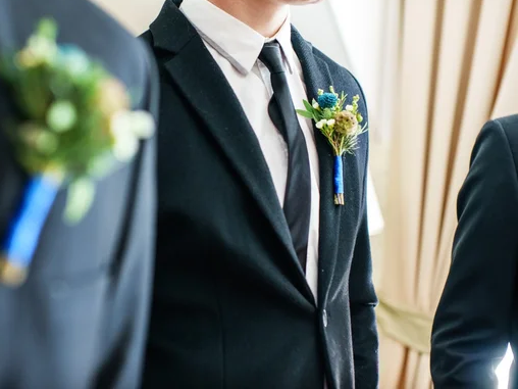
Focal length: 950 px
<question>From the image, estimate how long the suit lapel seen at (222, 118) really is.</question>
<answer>0.327 m</answer>
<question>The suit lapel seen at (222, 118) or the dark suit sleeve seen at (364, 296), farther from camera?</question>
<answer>the dark suit sleeve</answer>
